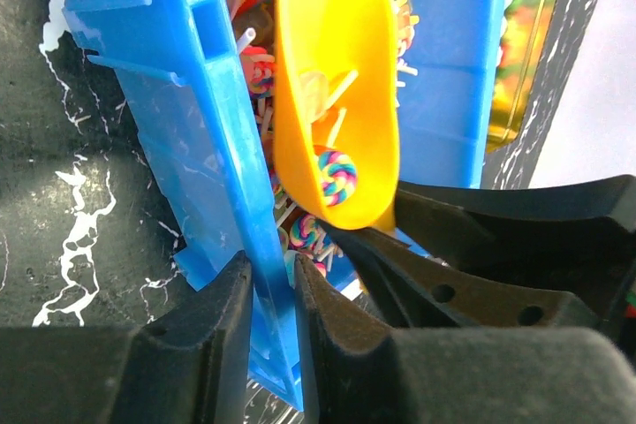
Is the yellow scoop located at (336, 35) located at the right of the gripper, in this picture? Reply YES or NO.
YES
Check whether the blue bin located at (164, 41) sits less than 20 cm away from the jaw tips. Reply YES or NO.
YES
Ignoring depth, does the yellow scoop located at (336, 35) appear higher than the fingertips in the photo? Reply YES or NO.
YES
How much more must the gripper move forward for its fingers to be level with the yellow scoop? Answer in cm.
approximately 6.6 cm
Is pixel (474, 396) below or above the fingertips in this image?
below
